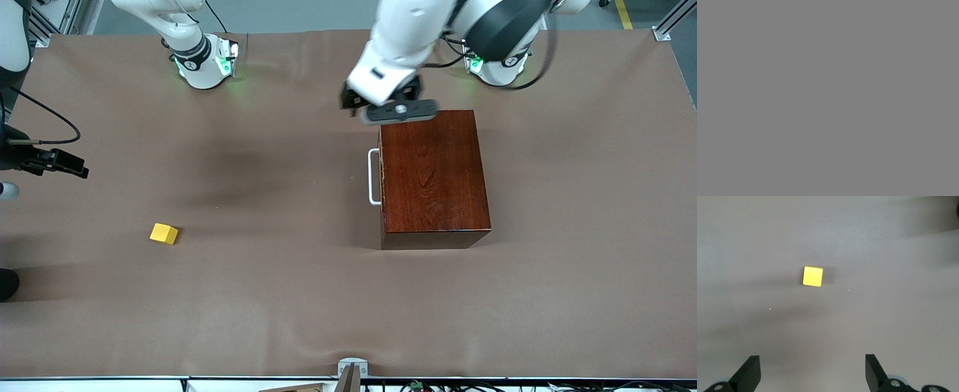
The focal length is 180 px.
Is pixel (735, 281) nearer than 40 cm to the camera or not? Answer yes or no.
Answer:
No
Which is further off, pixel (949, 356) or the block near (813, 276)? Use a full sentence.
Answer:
Checking pixel (949, 356) against the block near (813, 276), the farther from the camera turns out to be pixel (949, 356).
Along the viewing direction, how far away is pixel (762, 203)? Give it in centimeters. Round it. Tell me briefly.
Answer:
Measured from the camera, pixel (762, 203) is 47 cm away.
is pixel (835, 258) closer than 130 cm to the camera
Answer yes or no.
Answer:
Yes
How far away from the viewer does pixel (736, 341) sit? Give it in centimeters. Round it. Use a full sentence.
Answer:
In this image, the depth of pixel (736, 341) is roughly 56 cm.
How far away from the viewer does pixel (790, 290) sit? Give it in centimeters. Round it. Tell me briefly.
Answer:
In camera coordinates, pixel (790, 290) has a depth of 53 cm.
